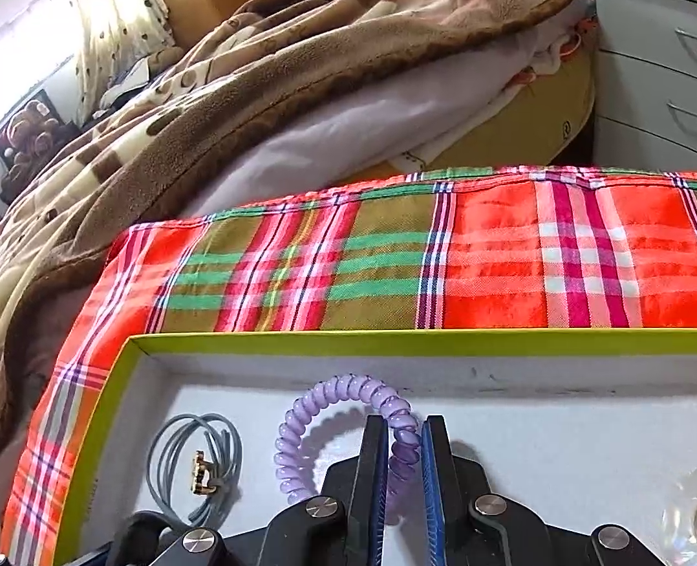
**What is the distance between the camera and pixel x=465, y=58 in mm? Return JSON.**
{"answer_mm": 417}

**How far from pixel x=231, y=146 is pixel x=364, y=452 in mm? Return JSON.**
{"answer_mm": 367}

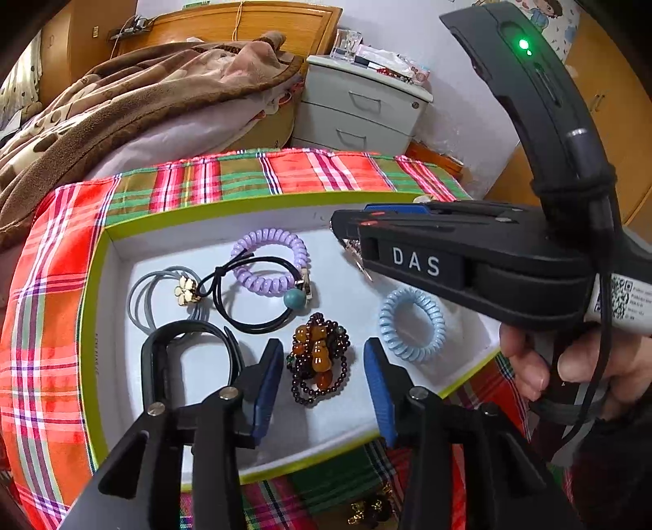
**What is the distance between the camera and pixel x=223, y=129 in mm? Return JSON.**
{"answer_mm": 416}

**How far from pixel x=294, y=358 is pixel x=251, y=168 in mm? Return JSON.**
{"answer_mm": 186}

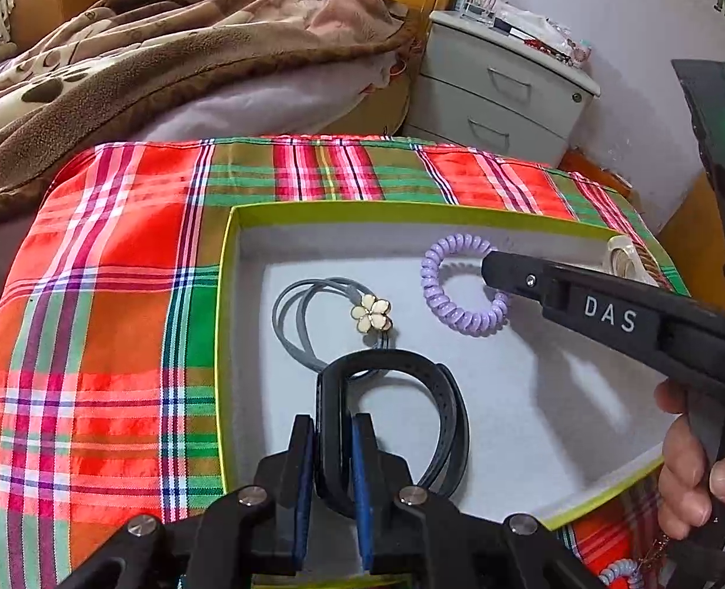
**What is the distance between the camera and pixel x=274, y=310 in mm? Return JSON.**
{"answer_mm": 153}

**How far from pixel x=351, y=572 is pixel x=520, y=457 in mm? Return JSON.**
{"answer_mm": 86}

